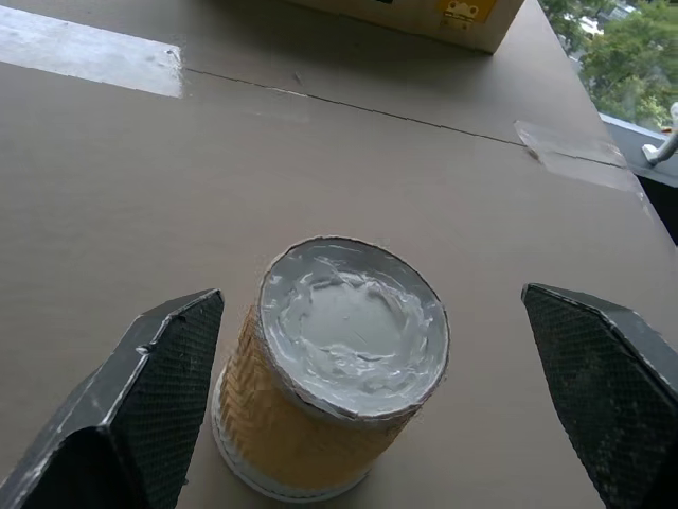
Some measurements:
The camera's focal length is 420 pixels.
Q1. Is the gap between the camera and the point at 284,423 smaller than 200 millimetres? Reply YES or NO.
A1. YES

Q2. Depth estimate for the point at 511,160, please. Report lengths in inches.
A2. About 12.3 inches

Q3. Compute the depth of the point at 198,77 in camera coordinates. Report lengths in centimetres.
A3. About 27.6 centimetres

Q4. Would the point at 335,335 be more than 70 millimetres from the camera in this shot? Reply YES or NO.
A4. YES

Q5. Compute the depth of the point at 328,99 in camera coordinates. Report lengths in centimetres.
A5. About 30.0 centimetres

